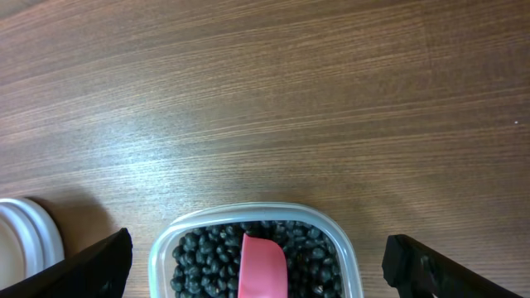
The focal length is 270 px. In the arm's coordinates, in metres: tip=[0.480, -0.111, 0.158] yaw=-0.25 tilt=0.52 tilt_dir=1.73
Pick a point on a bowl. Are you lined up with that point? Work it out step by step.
Bowl: at (242, 212)
Where the gripper would land: (293, 204)
Gap right in the image ≈ -0.037 m
Gap up in the image ≈ -0.007 m
Image right, in the arm's axes = (cos(yaw), sin(yaw)) = (cos(-0.25), sin(-0.25)) = (0.969, -0.247)
Image up, in the arm's axes = (-sin(yaw), cos(yaw)) = (0.247, 0.969)
Move = gap right * image right + gap up * image up = -0.037 * (0.969, -0.247) + (-0.007) * (0.247, 0.969) = (-0.038, 0.002) m
New position = tip + move = (0.480, -0.111) + (-0.038, 0.002) = (0.442, -0.109) m
Distance to move = sqrt((-0.038)^2 + 0.002^2) = 0.038 m
Lined up (within 0.02 m)? 0.038 >= 0.02, so no
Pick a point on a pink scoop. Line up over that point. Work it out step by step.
Pink scoop: at (263, 264)
Where the gripper would land: (293, 204)
Gap right in the image ≈ -0.019 m
Gap up in the image ≈ -0.041 m
Image right, in the arm's axes = (cos(yaw), sin(yaw)) = (cos(-0.25), sin(-0.25)) = (0.969, -0.247)
Image up, in the arm's axes = (-sin(yaw), cos(yaw)) = (0.247, 0.969)
Move = gap right * image right + gap up * image up = -0.019 * (0.969, -0.247) + (-0.041) * (0.247, 0.969) = (-0.029, -0.035) m
New position = tip + move = (0.480, -0.111) + (-0.029, -0.035) = (0.451, -0.146) m
Distance to move = sqrt((-0.029)^2 + (-0.035)^2) = 0.045 m
Lined up to begin with (within 0.02 m)? 0.045 >= 0.02, so no
